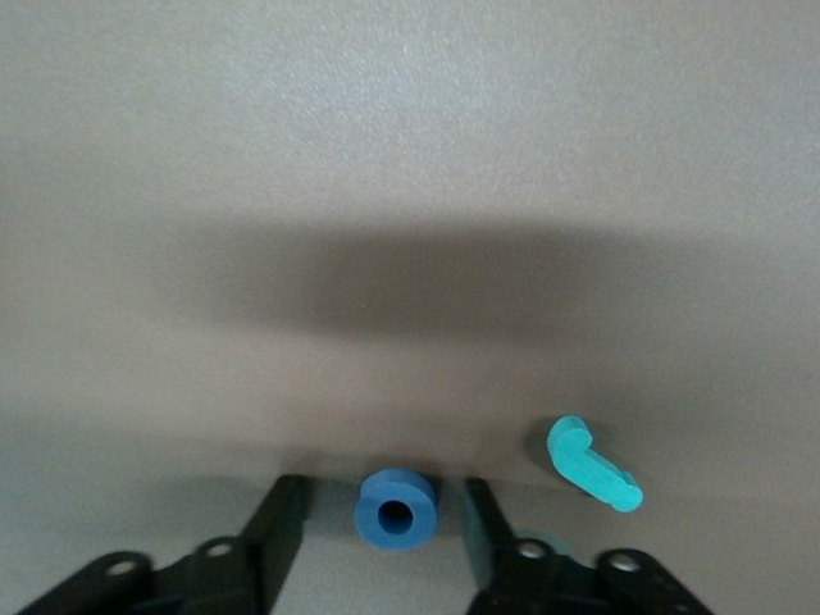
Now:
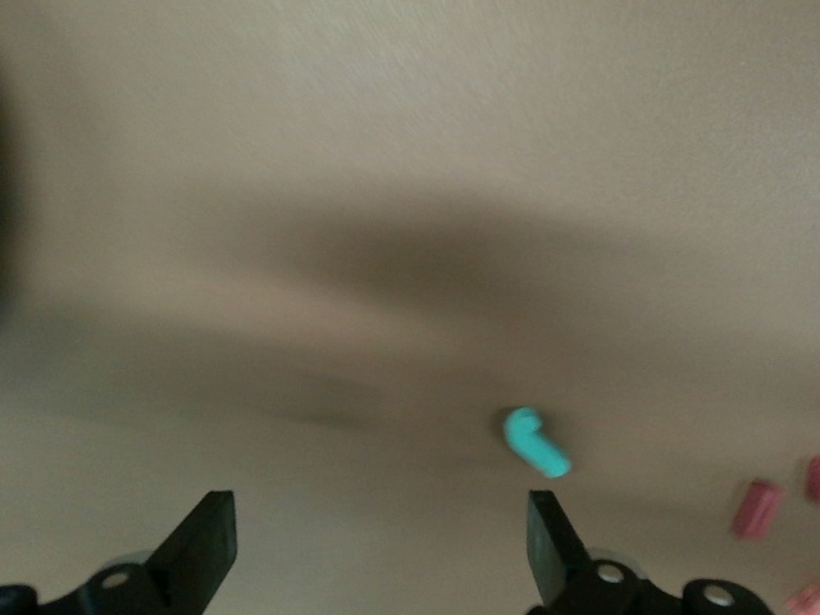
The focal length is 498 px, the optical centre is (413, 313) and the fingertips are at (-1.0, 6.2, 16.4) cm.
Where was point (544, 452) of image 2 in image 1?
[604, 476]
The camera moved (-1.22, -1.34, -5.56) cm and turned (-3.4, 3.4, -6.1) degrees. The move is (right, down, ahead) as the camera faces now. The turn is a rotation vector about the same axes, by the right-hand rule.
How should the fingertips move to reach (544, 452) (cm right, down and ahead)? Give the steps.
Match in image 1: (604, 476)
Lens distortion: small
Corrected for the turn = (604, 476) rotated by (3.4, -3.4, 6.1) degrees = (552, 458)
Disparity in x = 552 - 544 = 8 px, too small to triangulate
Estimated depth ≈ 20.4 cm
Right of the camera = (x - centre x) × depth / focal length = (544 - 413) × 20.4 / 498 = 5.4 cm
Down from the camera = (y - centre y) × depth / focal length = (452 - 313) × 20.4 / 498 = 5.7 cm
From the fingertips = (right, down, depth) - fingertips = (5.4, 5.7, 20.4) - (-1.0, 6.2, 16.4) = (6.4, -0.5, 4.0) cm
Between the fingers? no
